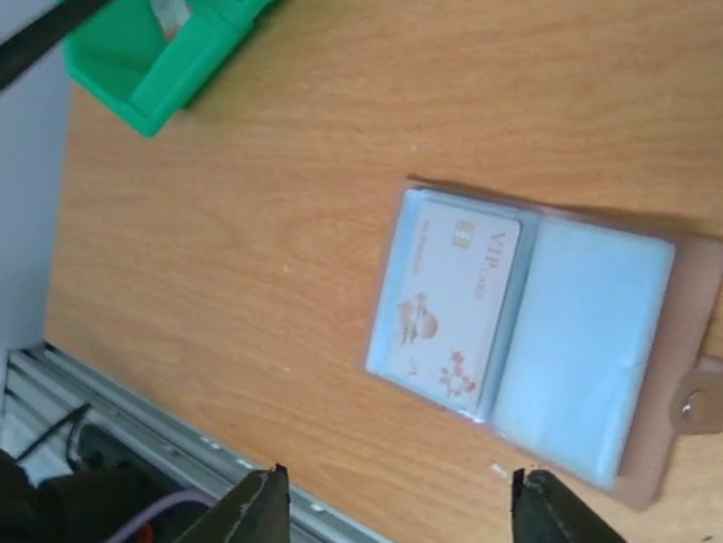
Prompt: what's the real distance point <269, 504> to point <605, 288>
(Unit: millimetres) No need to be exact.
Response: A straight line from point <269, 504> to point <605, 288> would be 182 millimeters long.

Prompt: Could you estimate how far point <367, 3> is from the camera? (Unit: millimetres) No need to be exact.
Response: In this image, the depth of point <367, 3> is roughly 344 millimeters.

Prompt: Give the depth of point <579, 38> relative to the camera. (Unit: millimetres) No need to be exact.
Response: The scene depth at point <579, 38> is 255 millimeters.

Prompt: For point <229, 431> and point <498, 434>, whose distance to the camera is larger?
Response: Of point <229, 431> and point <498, 434>, the one sitting further away is point <229, 431>.

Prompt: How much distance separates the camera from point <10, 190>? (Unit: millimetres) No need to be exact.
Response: Measured from the camera, point <10, 190> is 661 millimeters away.

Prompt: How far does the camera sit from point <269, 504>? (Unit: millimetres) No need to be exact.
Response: Point <269, 504> is at a depth of 80 millimeters.

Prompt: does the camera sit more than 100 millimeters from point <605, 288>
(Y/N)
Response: Y

